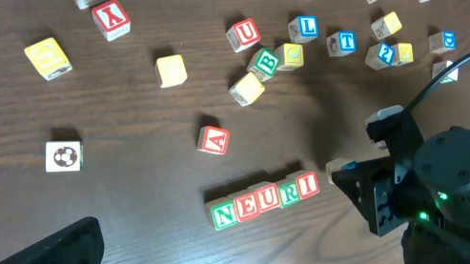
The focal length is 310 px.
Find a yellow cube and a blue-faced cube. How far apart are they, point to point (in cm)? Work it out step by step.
Yellow cube: at (170, 70), depth ≈ 36.4 cm
Blue-faced cube: at (341, 41), depth ≈ 46.1 cm
Gap across the image ≈ 23.8 cm
Depth gap = 46.1 − 36.4 = 9.7 cm
Distance = √(gap across the image² + depth gap²) = √(23.8² + 9.7²) = 25.7 cm
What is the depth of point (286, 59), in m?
0.422
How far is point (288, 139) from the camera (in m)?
0.449
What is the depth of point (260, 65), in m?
0.408
